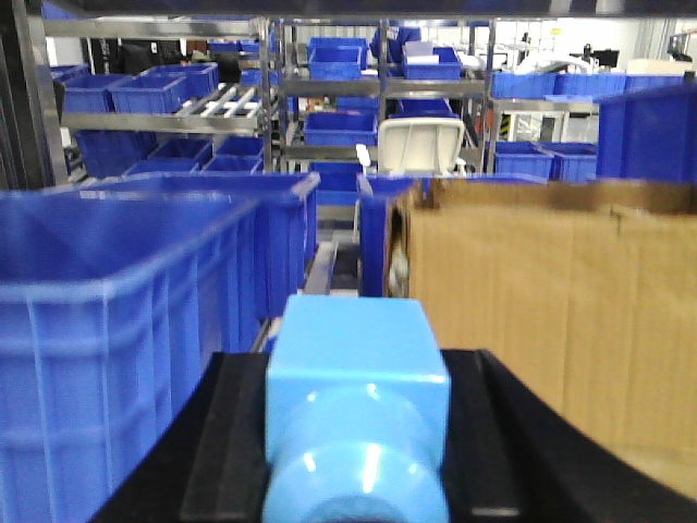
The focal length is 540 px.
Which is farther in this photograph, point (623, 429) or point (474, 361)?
point (623, 429)

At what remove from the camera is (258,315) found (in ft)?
2.307

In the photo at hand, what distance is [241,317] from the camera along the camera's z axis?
0.600 m

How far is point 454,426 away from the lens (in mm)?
95

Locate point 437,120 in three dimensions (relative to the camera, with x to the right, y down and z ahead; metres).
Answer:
(0.416, -0.595, 2.550)

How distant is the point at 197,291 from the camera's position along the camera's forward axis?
417 mm

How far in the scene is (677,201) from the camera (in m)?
0.617

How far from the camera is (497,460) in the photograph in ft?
0.286

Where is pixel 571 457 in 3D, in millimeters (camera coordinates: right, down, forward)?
(31, 30, 78)

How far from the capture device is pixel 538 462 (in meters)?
0.079

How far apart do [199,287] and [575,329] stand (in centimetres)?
27.2

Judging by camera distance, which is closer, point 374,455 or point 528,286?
point 374,455

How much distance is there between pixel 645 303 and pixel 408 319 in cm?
30.7

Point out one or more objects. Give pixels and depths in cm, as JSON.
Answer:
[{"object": "blue bin", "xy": [121, 316], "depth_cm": 28.8}, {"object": "cardboard box", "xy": [545, 316], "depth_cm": 36.8}]

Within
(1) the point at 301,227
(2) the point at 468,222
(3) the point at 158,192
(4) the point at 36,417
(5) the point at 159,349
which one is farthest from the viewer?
(3) the point at 158,192

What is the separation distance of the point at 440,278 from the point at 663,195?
400 millimetres

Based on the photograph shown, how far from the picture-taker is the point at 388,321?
10.8cm

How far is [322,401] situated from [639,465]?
378 mm
